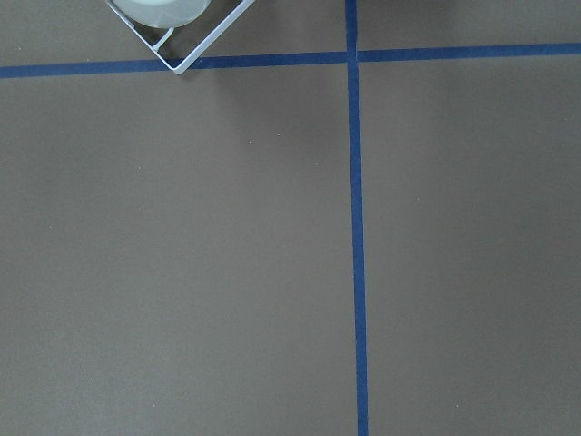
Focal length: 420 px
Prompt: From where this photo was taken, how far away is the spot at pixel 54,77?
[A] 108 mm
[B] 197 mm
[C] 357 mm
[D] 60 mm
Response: C

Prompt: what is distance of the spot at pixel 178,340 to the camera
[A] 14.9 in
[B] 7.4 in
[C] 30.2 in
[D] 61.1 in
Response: A

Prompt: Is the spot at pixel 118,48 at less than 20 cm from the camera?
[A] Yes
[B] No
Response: B

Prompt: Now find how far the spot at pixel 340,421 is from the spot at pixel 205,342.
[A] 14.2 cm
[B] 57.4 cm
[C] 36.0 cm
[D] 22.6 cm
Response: A

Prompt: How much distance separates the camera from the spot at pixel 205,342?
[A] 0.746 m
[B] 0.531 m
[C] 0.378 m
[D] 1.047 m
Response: C

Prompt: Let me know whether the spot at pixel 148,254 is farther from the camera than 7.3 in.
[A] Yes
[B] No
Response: A

